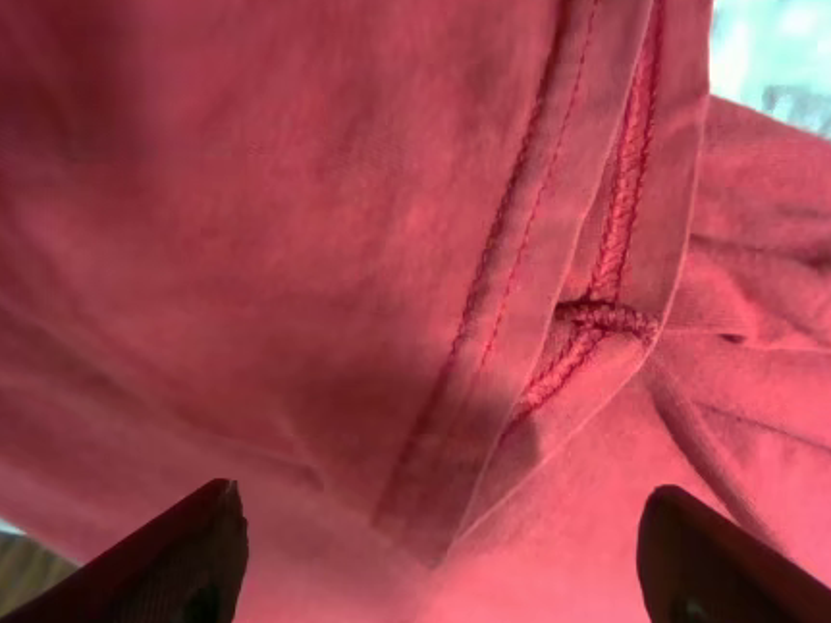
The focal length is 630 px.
Question: How far above or below the gripper's pointing line does the cloth at column 278, row 230 sit in the in-hand camera (m)?
Answer: Nudge it 0.030 m up.

Question: What lateral offset separates the cloth at column 278, row 230 from the gripper's fingertips (m)?
Answer: 0.032 m left, more or less.

Question: In the direction the fingers point, how far is the cloth at column 278, row 230 ahead of the jaws (m)?
Answer: 0.045 m more.

